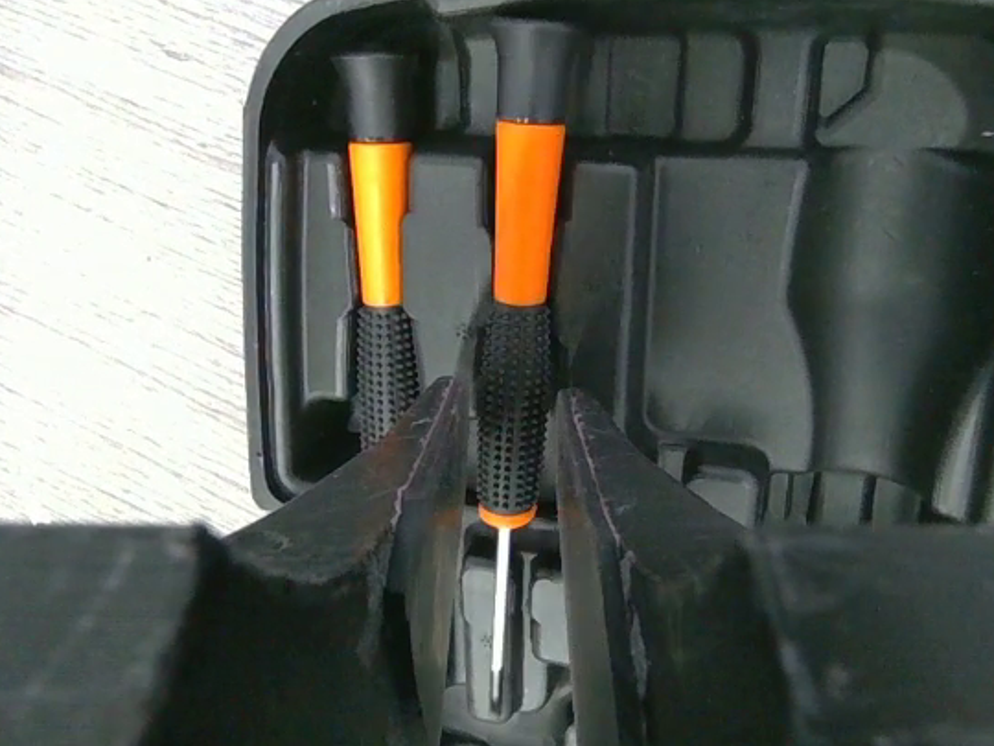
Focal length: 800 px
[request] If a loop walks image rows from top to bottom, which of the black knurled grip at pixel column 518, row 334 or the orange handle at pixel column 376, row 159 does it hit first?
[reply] The orange handle
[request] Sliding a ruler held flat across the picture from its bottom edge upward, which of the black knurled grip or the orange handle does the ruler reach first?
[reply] The black knurled grip
